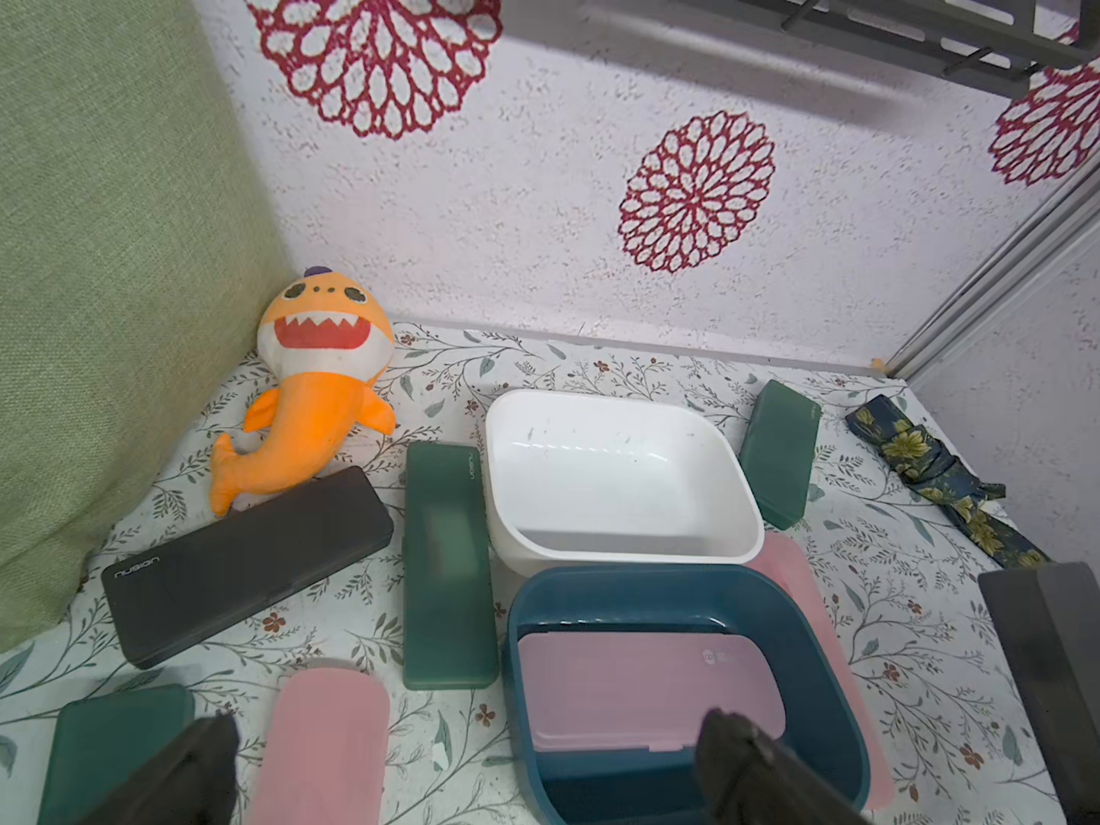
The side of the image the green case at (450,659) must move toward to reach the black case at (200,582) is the left.
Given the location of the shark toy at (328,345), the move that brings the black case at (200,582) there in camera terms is 2.6 inches right, 6.6 inches up and 2.8 inches forward.
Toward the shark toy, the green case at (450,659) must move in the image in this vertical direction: up.
